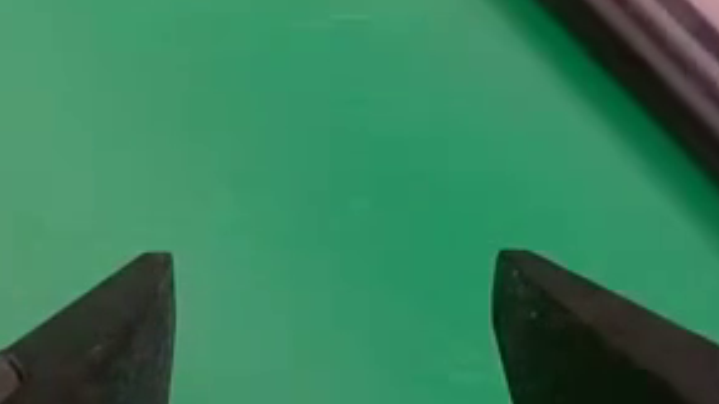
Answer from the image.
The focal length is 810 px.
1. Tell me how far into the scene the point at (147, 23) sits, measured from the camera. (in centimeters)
Roughly 23.0 cm.
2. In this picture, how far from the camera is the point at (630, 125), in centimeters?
The camera is 28.4 cm from the point at (630, 125).
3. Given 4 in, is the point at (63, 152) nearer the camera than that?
no
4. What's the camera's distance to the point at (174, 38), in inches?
Its depth is about 9.1 in.
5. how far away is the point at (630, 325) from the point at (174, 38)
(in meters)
Somewhere around 0.179 m.
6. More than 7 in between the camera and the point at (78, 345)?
no
